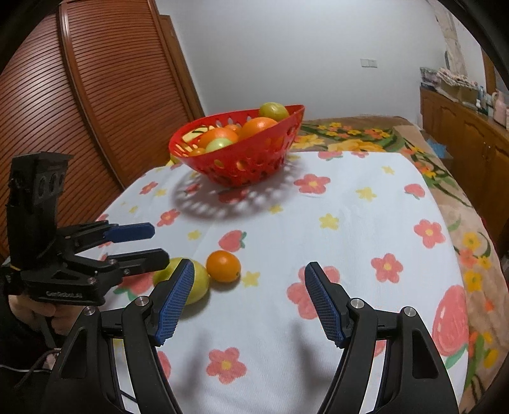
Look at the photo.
Between the red basket and the small orange, the one lying at greater depth is the red basket.
The image puts the flowered bed cover at a depth of 35.3 inches.
For the small orange, the width is 1.4 inches.
The straight-line distance between the red basket near [241, 161] and the flowered bed cover near [366, 140] is 38.3 inches.
